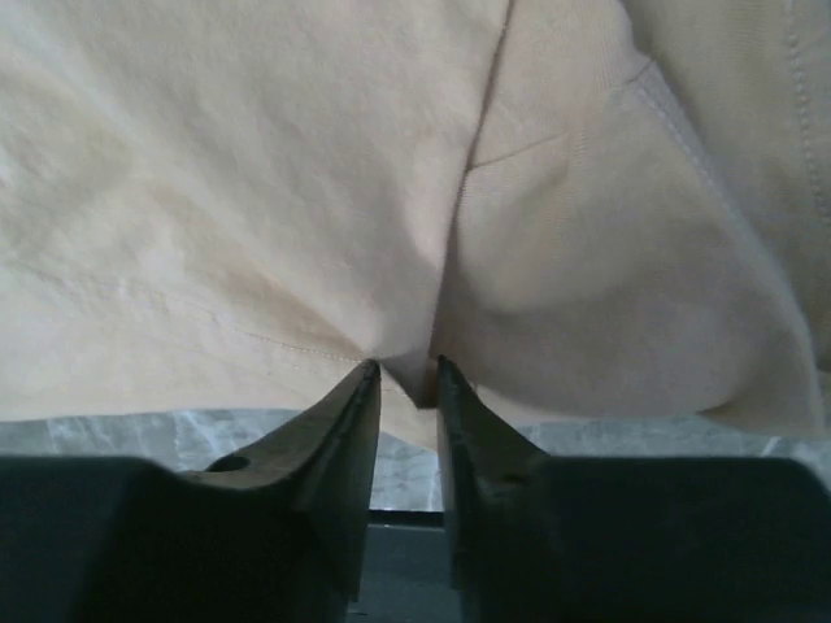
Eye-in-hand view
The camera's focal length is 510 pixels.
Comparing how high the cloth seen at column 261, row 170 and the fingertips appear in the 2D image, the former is higher.
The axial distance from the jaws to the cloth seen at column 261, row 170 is 40 mm.
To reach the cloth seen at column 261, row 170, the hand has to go left.
